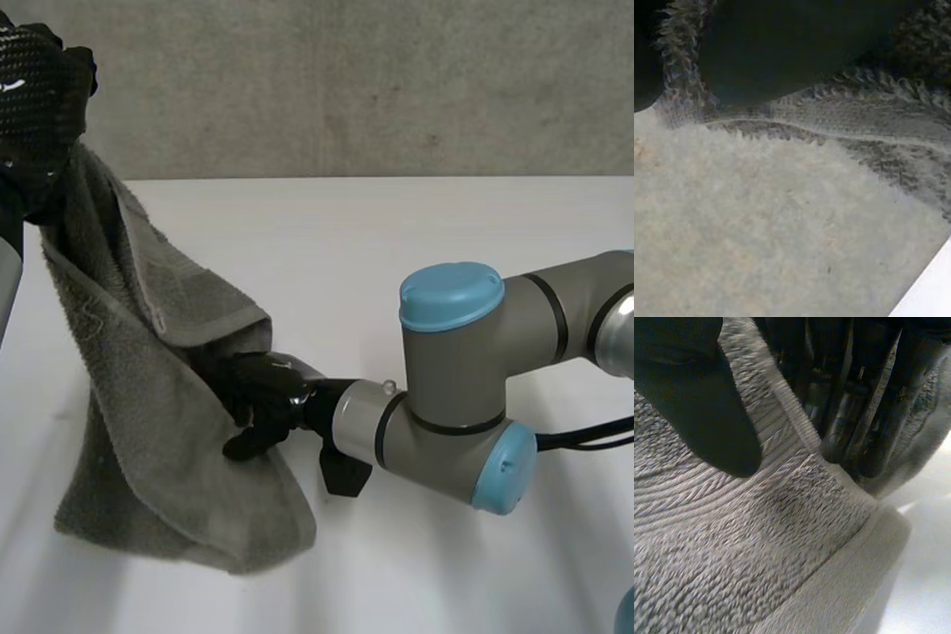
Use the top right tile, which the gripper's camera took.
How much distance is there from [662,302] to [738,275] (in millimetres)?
111

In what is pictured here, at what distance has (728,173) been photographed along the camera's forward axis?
0.71m

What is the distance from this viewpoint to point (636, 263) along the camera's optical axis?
69.3 centimetres

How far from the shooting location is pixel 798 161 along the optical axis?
0.73m

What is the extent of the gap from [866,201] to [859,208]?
14 mm

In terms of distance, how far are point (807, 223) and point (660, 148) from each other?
0.23 m

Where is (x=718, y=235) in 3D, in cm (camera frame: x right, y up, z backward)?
(-10.2, -10.5, -71.2)

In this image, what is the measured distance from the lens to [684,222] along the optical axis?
27.67 inches

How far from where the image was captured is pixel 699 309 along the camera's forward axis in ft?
2.33

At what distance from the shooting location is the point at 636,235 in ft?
2.27

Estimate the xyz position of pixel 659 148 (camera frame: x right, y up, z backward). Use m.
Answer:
(-0.181, 0.013, -0.693)

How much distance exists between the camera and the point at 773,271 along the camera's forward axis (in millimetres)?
728

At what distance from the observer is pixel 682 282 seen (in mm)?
705

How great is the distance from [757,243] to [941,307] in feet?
0.77

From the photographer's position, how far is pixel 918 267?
2.507ft

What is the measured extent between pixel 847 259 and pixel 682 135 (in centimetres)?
28.2

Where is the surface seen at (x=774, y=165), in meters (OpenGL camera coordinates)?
(-0.026, -0.009, -0.723)

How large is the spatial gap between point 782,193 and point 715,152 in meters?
0.11
